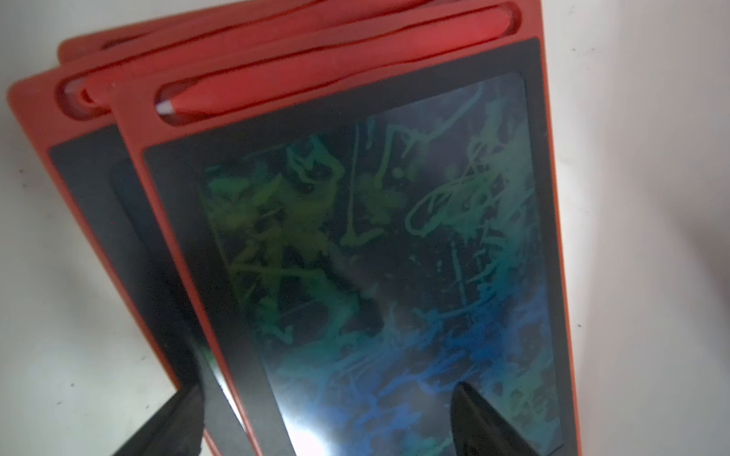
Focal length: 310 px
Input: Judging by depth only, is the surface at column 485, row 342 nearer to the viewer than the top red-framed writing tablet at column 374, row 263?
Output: nope
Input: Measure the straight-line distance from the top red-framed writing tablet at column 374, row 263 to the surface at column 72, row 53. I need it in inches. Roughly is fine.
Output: ~4 in
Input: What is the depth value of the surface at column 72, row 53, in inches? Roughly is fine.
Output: ~3 in
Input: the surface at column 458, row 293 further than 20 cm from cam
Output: nope
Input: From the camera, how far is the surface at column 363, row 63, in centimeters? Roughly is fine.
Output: ~10 cm
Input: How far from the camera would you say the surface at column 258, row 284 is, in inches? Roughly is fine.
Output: ~4 in
